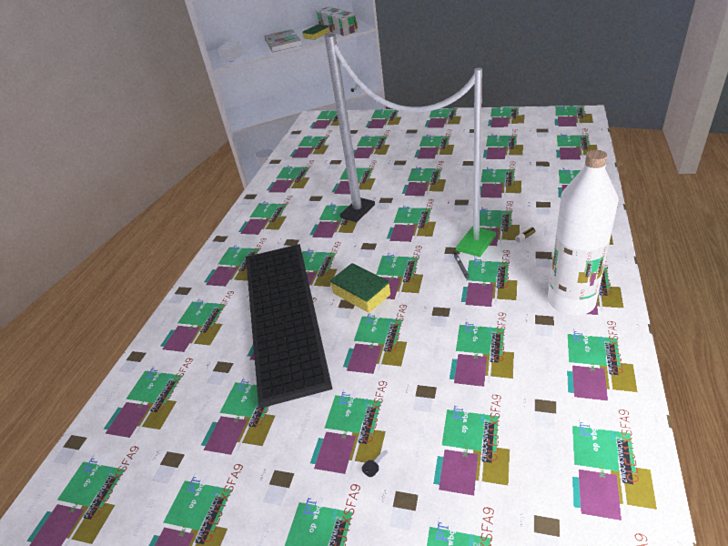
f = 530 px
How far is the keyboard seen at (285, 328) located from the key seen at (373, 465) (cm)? 34.2
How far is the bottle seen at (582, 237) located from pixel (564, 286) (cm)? 11.5
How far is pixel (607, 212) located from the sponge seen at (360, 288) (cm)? 47.1
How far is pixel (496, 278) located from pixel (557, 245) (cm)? 18.6
